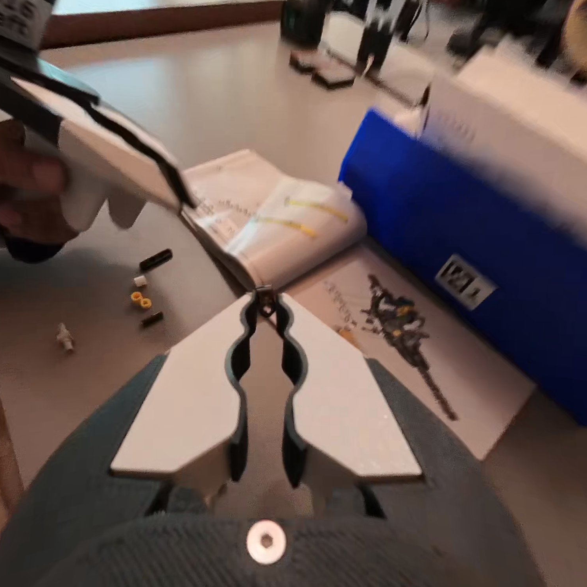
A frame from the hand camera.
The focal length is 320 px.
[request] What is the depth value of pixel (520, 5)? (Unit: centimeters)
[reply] about 149.2 centimeters
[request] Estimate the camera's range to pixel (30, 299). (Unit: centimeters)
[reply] about 22.7 centimeters
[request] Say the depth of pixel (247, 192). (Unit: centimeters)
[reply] about 33.5 centimeters
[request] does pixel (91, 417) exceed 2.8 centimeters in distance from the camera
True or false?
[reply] true
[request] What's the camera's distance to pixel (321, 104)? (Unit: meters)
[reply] about 0.490 meters
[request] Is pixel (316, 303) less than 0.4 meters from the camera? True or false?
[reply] true
